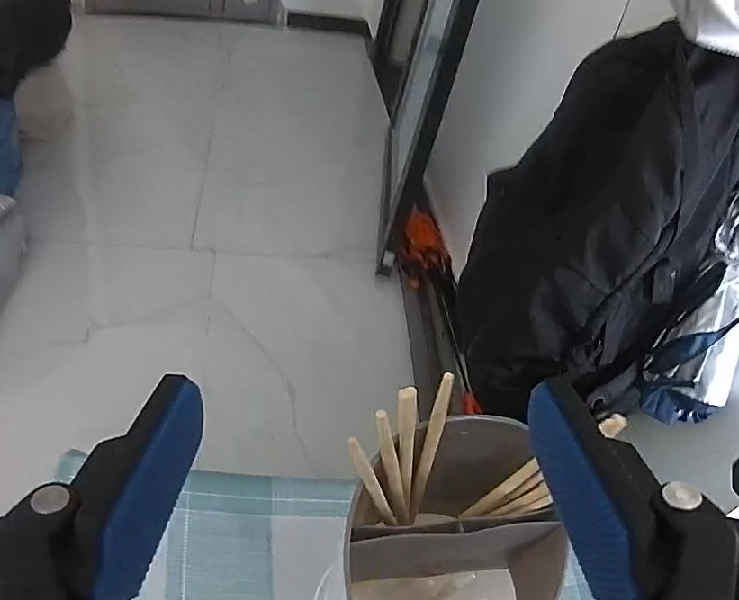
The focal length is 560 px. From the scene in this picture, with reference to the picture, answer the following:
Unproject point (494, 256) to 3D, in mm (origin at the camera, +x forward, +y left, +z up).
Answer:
(643, -148, 50)

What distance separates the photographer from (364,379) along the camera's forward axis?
975 millimetres

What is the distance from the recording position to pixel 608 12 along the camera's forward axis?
604mm

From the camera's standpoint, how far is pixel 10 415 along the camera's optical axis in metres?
0.752

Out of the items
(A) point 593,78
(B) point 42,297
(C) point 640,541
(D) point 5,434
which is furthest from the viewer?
(B) point 42,297

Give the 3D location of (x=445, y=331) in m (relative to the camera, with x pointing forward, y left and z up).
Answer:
(1.047, -0.143, -0.061)

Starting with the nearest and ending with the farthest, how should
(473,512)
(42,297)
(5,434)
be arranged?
(473,512), (5,434), (42,297)

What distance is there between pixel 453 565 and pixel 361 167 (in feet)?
4.209

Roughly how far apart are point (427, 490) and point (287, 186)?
45.24 inches

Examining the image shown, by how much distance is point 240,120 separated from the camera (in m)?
1.493

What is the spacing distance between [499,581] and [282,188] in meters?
1.156

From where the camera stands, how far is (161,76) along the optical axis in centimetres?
159.5

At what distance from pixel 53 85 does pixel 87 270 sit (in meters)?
0.659

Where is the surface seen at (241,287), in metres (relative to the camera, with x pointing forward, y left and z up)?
(1.062, 0.248, 0.023)

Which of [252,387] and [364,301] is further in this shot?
[364,301]

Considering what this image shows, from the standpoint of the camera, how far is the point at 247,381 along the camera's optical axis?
36.24 inches

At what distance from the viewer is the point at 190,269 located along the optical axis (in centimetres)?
106.6

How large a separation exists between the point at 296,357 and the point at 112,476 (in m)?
0.900

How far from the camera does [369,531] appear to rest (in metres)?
0.228

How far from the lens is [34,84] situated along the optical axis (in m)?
1.191

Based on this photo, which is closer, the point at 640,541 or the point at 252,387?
the point at 640,541

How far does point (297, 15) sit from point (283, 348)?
65.78 inches

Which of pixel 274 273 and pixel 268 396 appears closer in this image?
pixel 268 396
